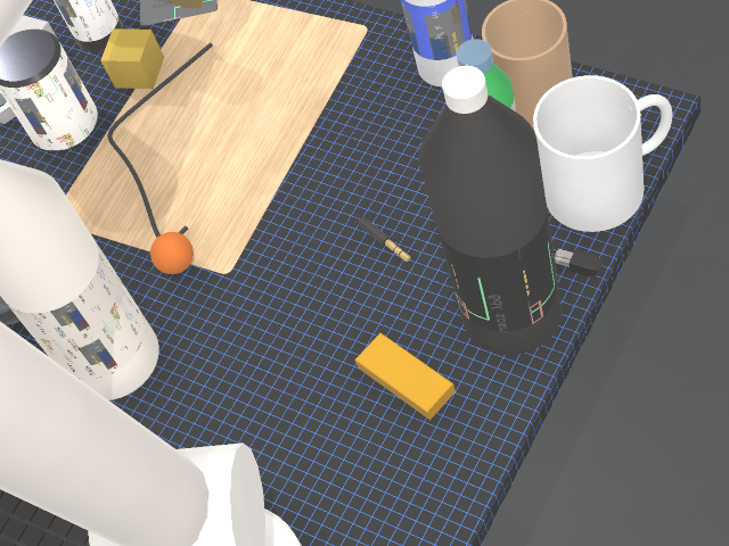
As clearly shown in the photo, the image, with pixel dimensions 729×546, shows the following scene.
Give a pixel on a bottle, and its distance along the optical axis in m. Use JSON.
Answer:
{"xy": [491, 216], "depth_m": 1.010}

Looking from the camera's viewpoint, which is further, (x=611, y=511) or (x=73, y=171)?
(x=611, y=511)

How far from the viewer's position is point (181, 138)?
4.558 ft

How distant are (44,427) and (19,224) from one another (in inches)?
14.88

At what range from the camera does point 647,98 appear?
118.3cm

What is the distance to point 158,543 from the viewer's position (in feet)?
2.953

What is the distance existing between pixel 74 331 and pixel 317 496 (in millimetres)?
243

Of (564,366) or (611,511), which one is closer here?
(564,366)

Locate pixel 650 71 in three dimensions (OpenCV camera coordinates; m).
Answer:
(0.435, -0.307, 2.088)

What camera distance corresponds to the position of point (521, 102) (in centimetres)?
125.9

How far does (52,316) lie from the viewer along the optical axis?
3.666 ft

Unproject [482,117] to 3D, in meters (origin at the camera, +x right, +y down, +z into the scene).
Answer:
(0.082, -0.109, 0.963)

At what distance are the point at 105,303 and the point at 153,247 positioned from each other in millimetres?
142

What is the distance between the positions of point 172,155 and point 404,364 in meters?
0.360

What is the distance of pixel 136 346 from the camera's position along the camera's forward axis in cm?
120.8

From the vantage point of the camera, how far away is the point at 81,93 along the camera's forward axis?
1383 millimetres

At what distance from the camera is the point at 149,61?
4.661 ft

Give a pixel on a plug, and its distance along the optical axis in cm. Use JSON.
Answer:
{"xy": [579, 262], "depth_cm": 120.3}
